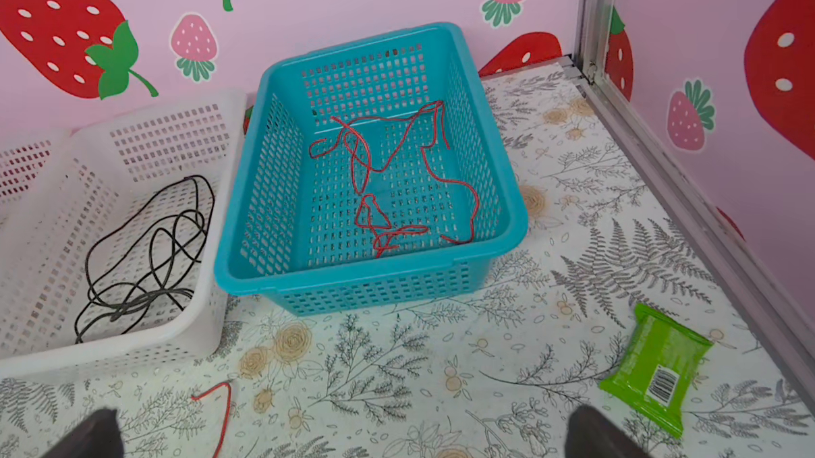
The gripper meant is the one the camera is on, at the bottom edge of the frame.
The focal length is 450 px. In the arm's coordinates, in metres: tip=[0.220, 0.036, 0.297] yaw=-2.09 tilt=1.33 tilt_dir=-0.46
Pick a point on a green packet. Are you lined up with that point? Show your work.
Green packet: pixel (656, 373)
Spot straight below the gripper: below the picture
Error right in the picture: about 0.171 m
Error up in the picture: about 0.130 m
Picture right, in the arm's axes = (cos(yaw), sin(yaw)) = (cos(-2.09), sin(-2.09)) = (-0.496, -0.868)
Picture up, in the arm's axes = (-sin(yaw), cos(yaw)) = (0.868, -0.496)
Move = error right * picture right + error up * picture up = 0.171 * (-0.496, -0.868) + 0.130 * (0.868, -0.496) = (0.028, -0.213) m
Target = tip + move = (0.220, 0.036) + (0.028, -0.213) = (0.248, -0.177) m
Distance to move = sqrt(0.028^2 + (-0.213)^2) = 0.215 m
Lined up (within 0.02 m)? 0.215 >= 0.02, so no
